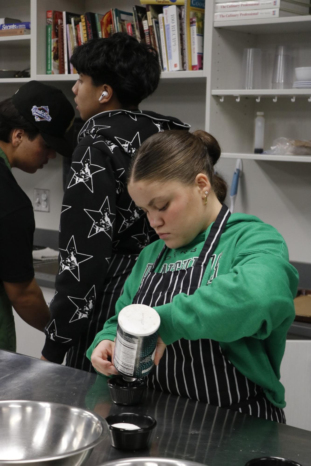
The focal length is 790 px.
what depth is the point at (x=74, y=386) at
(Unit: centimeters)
Roughly 175.7cm from the viewpoint.
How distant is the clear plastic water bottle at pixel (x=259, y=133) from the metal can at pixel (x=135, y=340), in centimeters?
Roughly 154.0cm in a straight line.
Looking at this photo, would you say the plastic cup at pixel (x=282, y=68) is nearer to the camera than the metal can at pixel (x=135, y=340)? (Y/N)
N.
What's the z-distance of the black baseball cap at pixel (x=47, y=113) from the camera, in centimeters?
Estimated at 236.1cm.
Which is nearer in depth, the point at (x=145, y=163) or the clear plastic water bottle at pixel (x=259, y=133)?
Pretty sure it's the point at (x=145, y=163).
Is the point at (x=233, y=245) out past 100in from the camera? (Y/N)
N.
